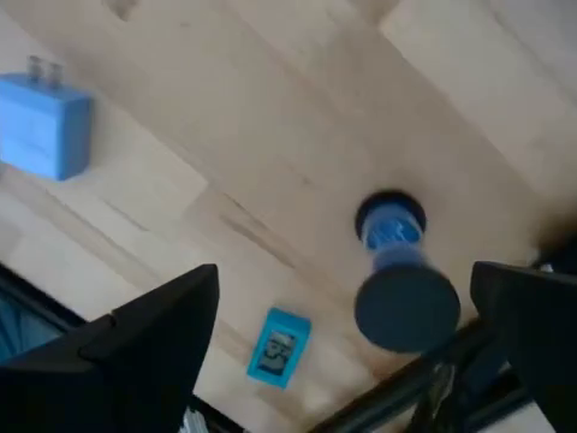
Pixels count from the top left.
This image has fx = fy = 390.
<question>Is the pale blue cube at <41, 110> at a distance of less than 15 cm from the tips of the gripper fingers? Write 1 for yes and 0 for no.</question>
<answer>0</answer>
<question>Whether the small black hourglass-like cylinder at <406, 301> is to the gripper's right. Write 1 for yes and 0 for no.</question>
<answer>1</answer>
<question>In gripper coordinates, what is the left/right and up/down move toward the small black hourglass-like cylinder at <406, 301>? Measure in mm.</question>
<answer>30 right, then 39 down</answer>
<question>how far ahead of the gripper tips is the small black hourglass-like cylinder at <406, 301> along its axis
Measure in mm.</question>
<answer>51</answer>
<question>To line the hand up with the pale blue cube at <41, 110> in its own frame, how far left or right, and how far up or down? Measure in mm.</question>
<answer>173 left, then 34 up</answer>
